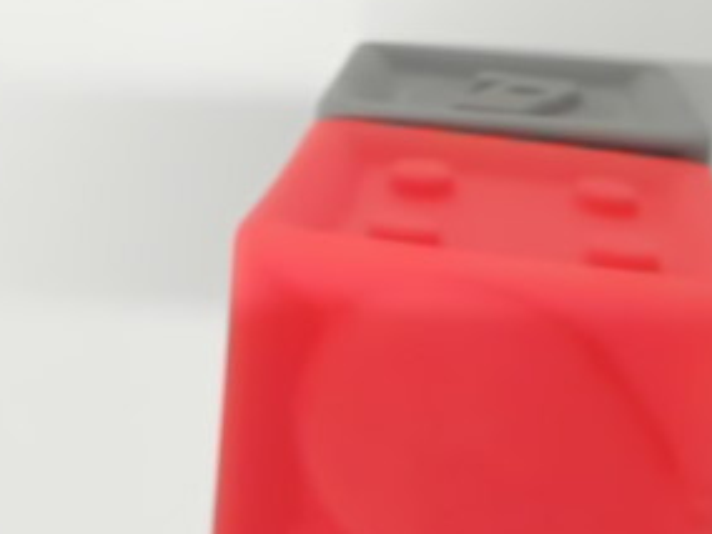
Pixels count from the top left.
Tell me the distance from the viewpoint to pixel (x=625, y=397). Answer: 12.0 centimetres from the camera.
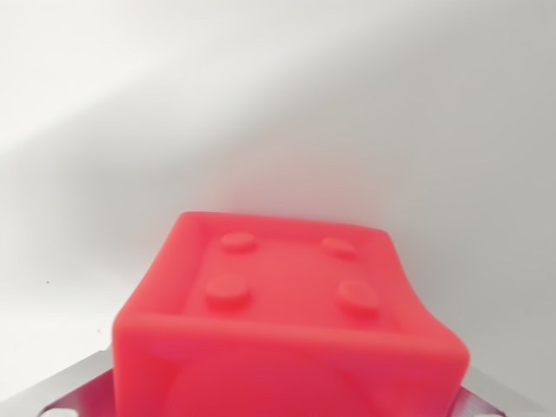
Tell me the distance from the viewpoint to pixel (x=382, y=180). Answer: 11.4 centimetres from the camera.
